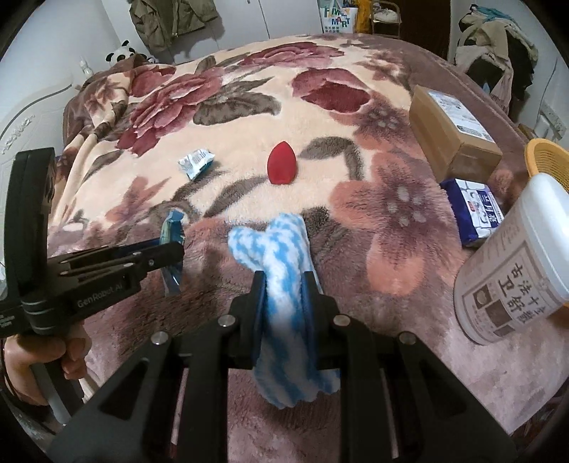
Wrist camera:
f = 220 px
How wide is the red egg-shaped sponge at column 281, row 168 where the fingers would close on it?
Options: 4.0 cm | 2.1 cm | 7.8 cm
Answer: 4.0 cm
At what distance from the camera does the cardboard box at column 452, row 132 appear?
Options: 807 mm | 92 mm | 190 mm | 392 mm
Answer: 190 mm
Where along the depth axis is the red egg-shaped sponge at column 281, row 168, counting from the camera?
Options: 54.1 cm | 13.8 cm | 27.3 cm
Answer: 27.3 cm
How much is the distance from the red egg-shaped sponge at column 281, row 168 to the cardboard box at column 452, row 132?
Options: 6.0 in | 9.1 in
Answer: 9.1 in
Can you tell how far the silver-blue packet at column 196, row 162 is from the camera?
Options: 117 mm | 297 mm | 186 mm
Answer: 297 mm
